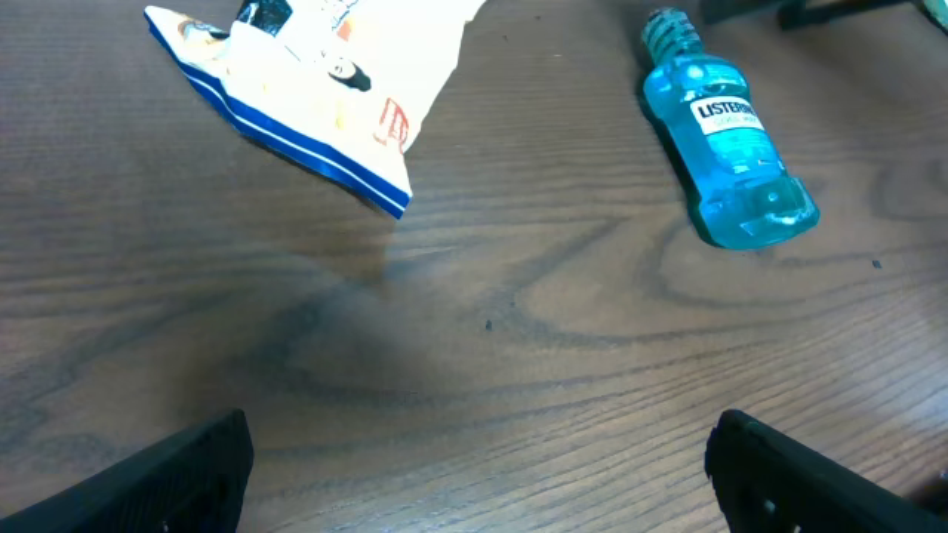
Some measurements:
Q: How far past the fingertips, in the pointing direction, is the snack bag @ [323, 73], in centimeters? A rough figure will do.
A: Approximately 15 cm.
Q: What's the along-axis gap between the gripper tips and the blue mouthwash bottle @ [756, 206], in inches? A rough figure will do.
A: About 7 in along the axis.
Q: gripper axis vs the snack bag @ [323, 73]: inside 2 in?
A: No
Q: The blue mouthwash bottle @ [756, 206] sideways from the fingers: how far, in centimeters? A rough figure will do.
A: 16 cm to the right to line up with the blue mouthwash bottle @ [756, 206].
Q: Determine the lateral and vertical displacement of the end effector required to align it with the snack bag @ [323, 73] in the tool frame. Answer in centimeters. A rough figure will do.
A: Aligning the claw with the snack bag @ [323, 73] in the gripper's own frame takes 7 cm to the left and 6 cm up.
